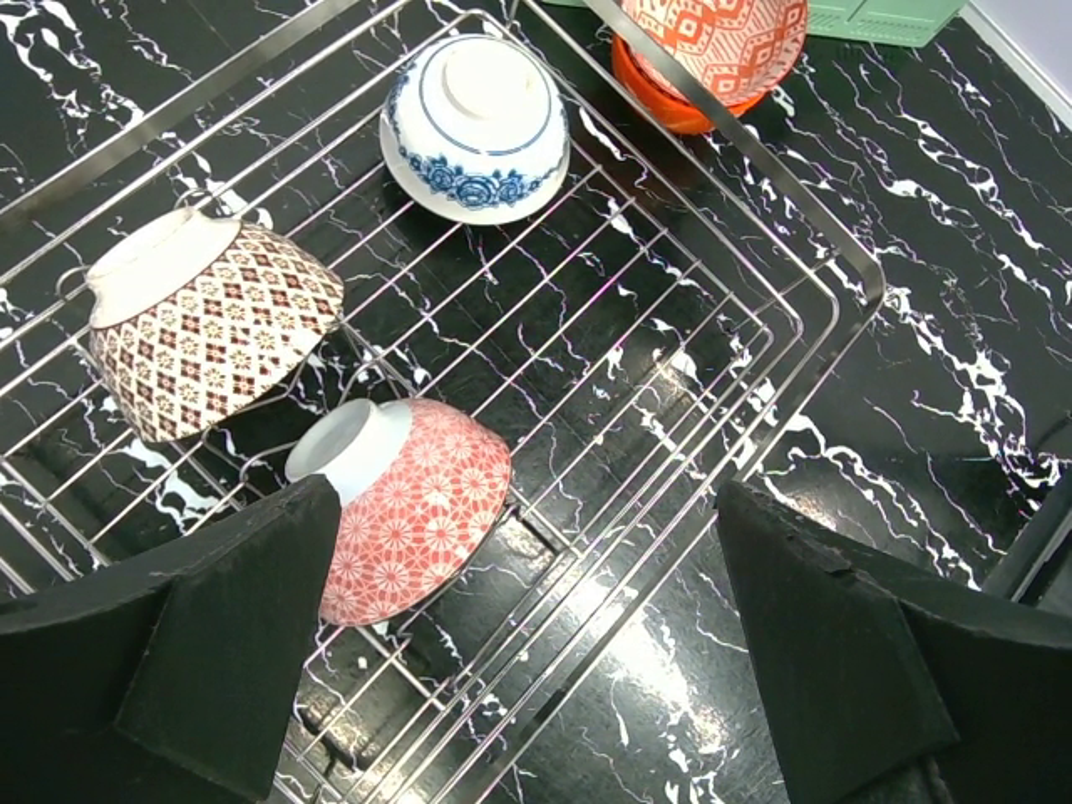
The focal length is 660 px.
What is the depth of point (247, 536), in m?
0.10
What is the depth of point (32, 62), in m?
0.39
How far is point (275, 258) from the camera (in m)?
0.28
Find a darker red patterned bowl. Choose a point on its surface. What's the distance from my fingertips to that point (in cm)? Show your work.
Where the fingertips would meet: at (530, 493), depth ~ 14.9 cm
Darker red patterned bowl: at (427, 520), depth ~ 26.2 cm
Ahead = object depth - fingertip depth = 26.2 - 14.9 = 11.3 cm
Right of the fingertips ~ -4.2 cm
Down from the fingertips ~ 2.6 cm
Total distance = sqrt(ahead**2 + right**2 + down**2) = sqrt(11.3**2 + (-4.2)**2 + 2.6**2) = 12.3 cm
